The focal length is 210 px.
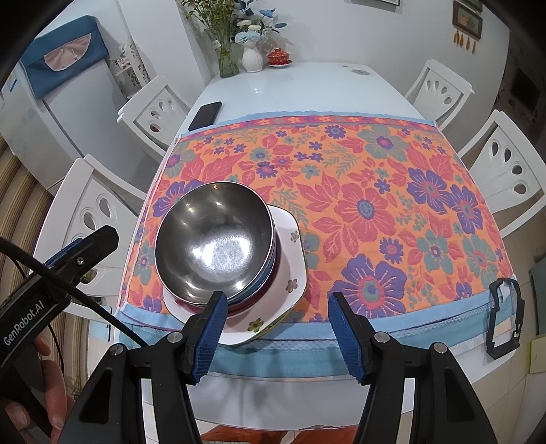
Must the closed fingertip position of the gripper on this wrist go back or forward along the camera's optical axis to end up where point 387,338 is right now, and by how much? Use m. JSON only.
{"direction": "back", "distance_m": 0.058}

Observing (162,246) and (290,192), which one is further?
(290,192)

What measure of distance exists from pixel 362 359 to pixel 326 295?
202mm

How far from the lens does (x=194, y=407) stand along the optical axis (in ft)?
0.714

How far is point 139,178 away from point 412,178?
137.1cm

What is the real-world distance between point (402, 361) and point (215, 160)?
0.456 metres

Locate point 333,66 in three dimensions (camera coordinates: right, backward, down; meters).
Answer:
(0.275, -0.698, -0.822)

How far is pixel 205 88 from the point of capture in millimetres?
713

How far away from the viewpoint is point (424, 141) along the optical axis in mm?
384

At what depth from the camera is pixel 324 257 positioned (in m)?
0.290

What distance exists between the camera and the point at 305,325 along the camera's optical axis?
0.819 feet

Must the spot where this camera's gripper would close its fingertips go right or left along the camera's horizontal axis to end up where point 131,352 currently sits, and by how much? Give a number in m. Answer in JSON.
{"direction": "left", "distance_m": 0.062}

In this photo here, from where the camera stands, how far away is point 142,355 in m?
0.065

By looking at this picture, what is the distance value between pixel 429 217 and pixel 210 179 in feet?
1.372

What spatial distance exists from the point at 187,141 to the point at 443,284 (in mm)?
630

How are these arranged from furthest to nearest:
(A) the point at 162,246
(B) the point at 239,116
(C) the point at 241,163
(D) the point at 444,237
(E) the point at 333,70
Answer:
(E) the point at 333,70, (B) the point at 239,116, (C) the point at 241,163, (D) the point at 444,237, (A) the point at 162,246

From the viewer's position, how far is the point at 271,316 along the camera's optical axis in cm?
21.7

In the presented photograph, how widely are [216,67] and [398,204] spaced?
103.6 cm

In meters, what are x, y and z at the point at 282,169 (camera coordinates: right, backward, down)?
(0.015, -0.377, -0.136)

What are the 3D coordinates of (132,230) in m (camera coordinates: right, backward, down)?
(-0.371, -0.458, -0.031)

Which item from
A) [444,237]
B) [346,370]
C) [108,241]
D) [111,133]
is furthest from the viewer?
[111,133]

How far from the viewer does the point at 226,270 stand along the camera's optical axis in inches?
8.16

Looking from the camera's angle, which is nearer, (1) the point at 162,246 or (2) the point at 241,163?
(1) the point at 162,246

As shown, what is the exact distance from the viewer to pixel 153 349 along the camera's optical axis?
0.212 ft

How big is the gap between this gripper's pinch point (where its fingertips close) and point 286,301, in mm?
97

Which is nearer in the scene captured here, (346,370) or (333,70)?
(346,370)

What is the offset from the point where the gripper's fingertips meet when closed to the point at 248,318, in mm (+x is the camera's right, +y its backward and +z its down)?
(-30, -95, 48)
